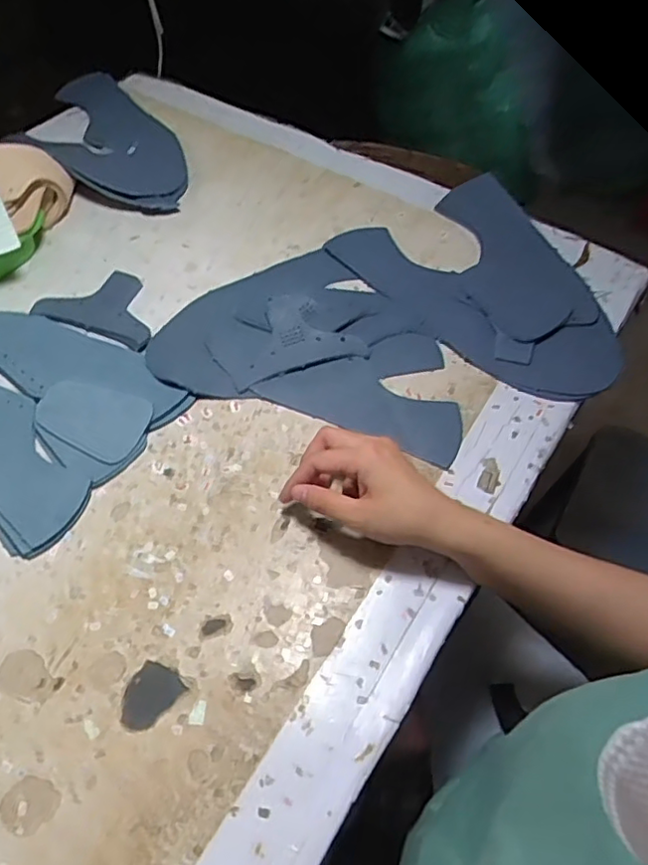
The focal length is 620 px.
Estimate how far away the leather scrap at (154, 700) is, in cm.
40.9
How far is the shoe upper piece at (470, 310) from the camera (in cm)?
60.4
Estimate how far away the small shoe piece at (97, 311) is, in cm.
60.2
